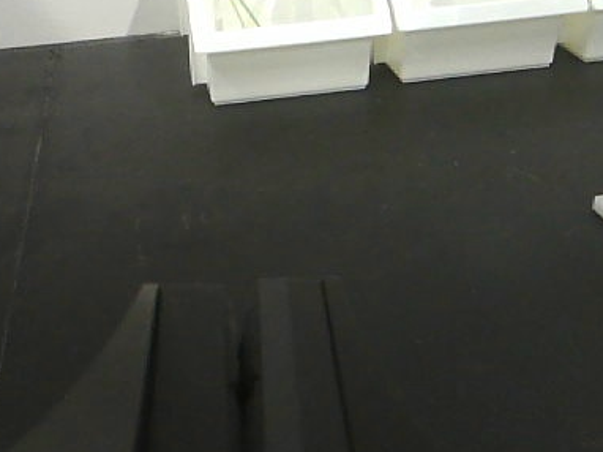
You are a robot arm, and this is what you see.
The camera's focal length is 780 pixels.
distant one of the surface at 243,119, the surface at 134,250: the surface at 243,119
the surface at 210,103 vs the surface at 146,266 nearer: the surface at 146,266
the surface at 2,291 depth: 41.7 cm
est. distance the surface at 415,343 to the surface at 243,119: 27.3 cm
the surface at 415,343 observed depth: 38.0 cm
the surface at 387,149 distance from lens: 54.7 cm
